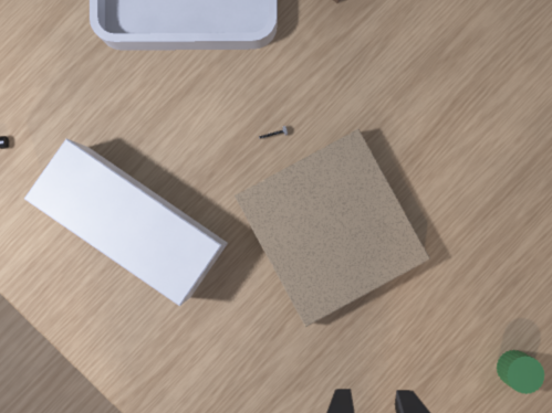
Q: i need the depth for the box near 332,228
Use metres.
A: 0.407 m or so.
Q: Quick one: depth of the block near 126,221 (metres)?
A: Roughly 0.386 m.
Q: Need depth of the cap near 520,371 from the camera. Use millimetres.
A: The depth is 403 mm.
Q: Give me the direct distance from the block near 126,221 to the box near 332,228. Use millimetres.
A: Just about 139 mm.
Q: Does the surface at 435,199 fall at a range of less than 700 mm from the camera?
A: yes
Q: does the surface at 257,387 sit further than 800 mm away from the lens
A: no
